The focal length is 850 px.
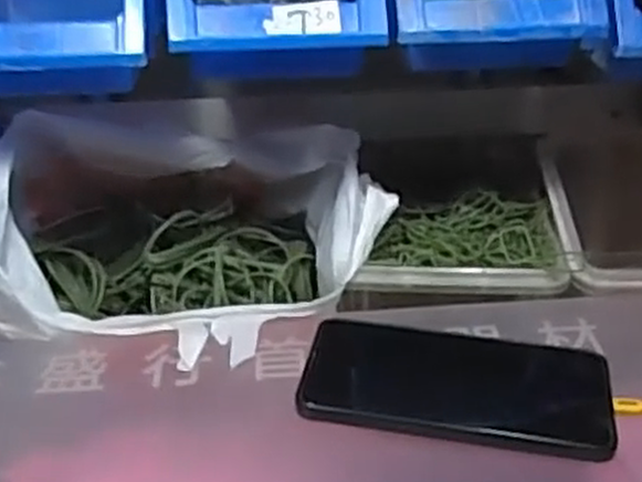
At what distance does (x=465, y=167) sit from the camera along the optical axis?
0.697 m

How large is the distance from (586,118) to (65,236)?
0.422m

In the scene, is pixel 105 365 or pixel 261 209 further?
pixel 261 209

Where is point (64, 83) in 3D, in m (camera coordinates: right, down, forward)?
(-0.147, -0.090, 0.485)

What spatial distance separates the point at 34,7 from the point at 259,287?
0.850 ft

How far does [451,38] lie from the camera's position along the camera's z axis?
469mm

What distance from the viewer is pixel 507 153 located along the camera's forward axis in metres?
0.695

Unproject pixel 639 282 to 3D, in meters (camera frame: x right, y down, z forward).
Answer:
(0.202, 0.026, 0.539)

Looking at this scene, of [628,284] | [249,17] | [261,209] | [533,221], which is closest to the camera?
[249,17]

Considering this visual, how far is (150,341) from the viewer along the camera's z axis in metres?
0.498

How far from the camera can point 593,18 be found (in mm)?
478

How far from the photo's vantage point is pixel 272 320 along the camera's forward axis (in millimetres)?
510

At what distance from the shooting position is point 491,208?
0.598m

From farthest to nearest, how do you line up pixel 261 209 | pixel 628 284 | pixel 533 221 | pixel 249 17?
pixel 261 209
pixel 533 221
pixel 628 284
pixel 249 17

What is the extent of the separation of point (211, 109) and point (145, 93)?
14.8 centimetres

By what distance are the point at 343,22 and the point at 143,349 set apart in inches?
8.63

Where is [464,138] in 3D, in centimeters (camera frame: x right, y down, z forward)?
(11.7, -8.4, 69.1)

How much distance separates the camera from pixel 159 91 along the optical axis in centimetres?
76.9

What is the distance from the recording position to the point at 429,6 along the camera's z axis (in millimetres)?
484

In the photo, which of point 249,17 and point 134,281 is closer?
point 249,17

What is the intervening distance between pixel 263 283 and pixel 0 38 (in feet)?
0.785

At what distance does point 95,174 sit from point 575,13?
0.352 metres

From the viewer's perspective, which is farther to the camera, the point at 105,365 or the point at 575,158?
the point at 575,158
